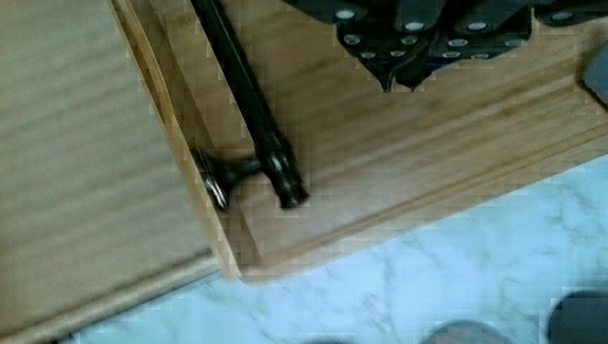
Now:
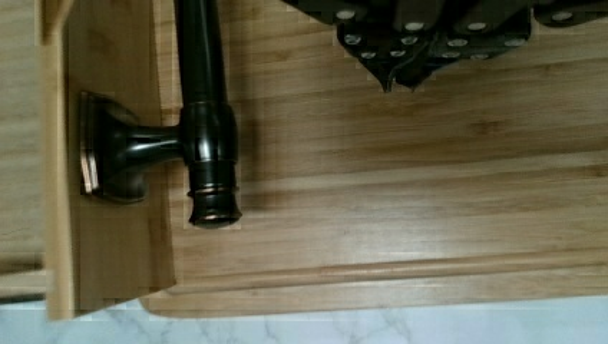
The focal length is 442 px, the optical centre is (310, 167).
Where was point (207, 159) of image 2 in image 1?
[280, 168]
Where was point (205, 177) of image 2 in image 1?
[282, 179]
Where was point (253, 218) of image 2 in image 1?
[302, 203]
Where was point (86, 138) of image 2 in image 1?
[209, 174]
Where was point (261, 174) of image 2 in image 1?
[299, 172]
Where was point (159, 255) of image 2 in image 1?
[251, 243]
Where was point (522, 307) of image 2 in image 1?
[486, 208]
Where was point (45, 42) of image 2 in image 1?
[165, 124]
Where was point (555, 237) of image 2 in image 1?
[493, 159]
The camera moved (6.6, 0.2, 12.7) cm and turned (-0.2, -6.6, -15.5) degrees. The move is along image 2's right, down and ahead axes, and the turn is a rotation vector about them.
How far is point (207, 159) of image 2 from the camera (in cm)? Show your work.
Same point in image 1: (280, 168)
Lens distortion: small
Without the rotation = (280, 168) rotated by (0.2, 6.6, 15.5) degrees = (331, 165)
Shift in x = 331 − 207 = 124 px
Pixels from centre = 331 − 310 = 21 px
Depth = (focal length × move right − pixels from centre × move ahead) ÷ shift = (442 × 6.6 − 21 × 12.7) ÷ 124 = (2917.2 − 266.7) ÷ 124 = 2650.5 ÷ 124 = 21.4 cm
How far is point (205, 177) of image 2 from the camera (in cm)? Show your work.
Same point in image 1: (282, 179)
Lens distortion: small
Without the rotation = (282, 179) rotated by (0.2, 6.6, 15.5) degrees = (330, 176)
Shift in x = 330 − 205 = 125 px
Pixels from centre = 330 − 310 = 20 px
Depth = (focal length × move right − pixels from centre × move ahead) ÷ shift = (442 × 6.6 − 20 × 12.7) ÷ 125 = (2917.2 − 254) ÷ 125 = 2663.2 ÷ 125 = 21.3 cm
